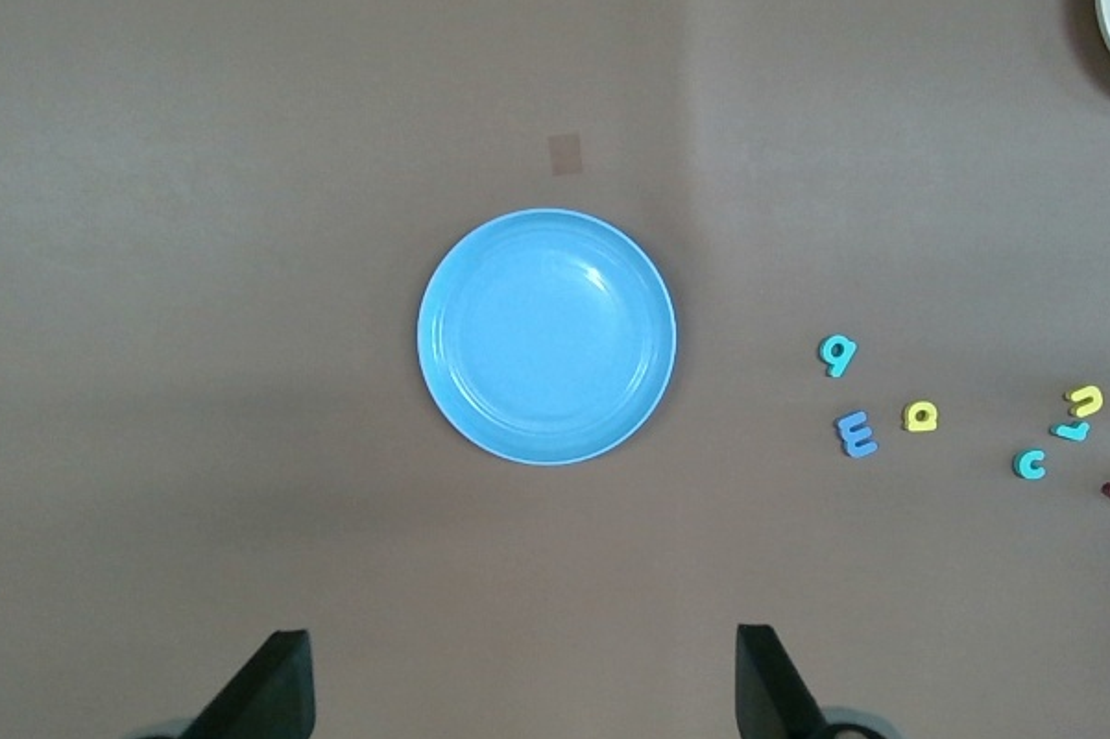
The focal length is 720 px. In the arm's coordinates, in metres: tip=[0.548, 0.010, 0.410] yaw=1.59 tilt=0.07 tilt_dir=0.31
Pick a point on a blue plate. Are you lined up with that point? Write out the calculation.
Blue plate: pixel (549, 333)
Where the gripper would land: (549, 368)
Error right in the image ≈ 0.001 m
Error up in the image ≈ 0.028 m
Image right, in the arm's axes = (cos(yaw), sin(yaw)) = (cos(1.59), sin(1.59)) = (-0.019, 1.000)
Image up, in the arm's axes = (-sin(yaw), cos(yaw)) = (-1.000, -0.019)
Move = error right × image right + error up × image up = 0.001 × (-0.019, 1.000) + 0.028 × (-1.000, -0.019) = (-0.028, 0.000) m
New position = tip + move = (0.548, 0.010) + (-0.028, 0.000) = (0.520, 0.010) m
Distance to move = √((-0.028)² + 0.000²) = 0.028 m
Lined up (within 0.02 m)? 0.028 ≥ 0.02, so no
